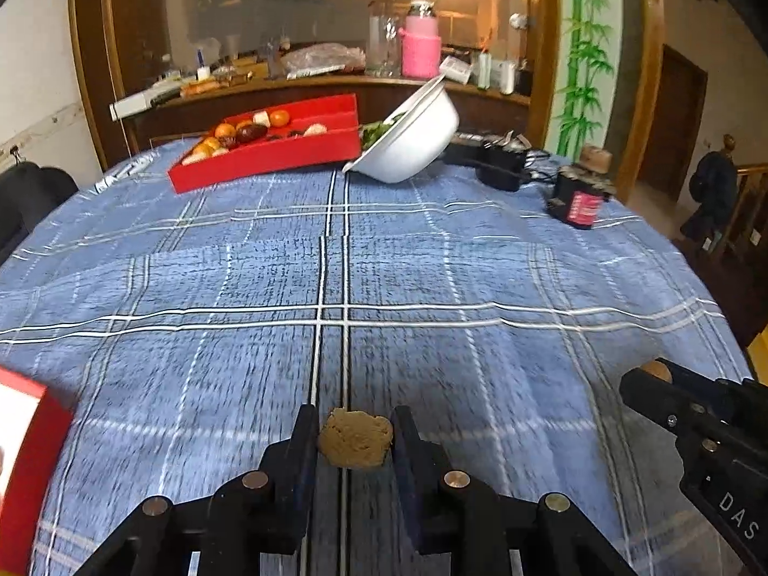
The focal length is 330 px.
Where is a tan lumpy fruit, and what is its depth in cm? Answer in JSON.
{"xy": [355, 439], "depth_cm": 10.7}
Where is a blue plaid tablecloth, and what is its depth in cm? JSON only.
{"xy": [335, 272], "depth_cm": 22.3}
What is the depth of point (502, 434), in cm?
14.1
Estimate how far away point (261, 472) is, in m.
0.080
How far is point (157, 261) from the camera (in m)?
0.225
